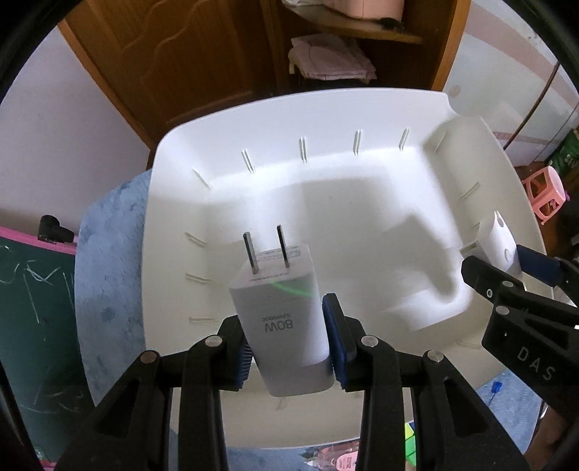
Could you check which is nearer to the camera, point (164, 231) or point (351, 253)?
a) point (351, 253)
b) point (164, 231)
b)
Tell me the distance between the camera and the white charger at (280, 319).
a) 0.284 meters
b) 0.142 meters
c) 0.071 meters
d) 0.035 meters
c)
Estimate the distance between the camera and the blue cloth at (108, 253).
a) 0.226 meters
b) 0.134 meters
a)
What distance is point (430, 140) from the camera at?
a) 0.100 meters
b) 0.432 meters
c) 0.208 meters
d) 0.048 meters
c)
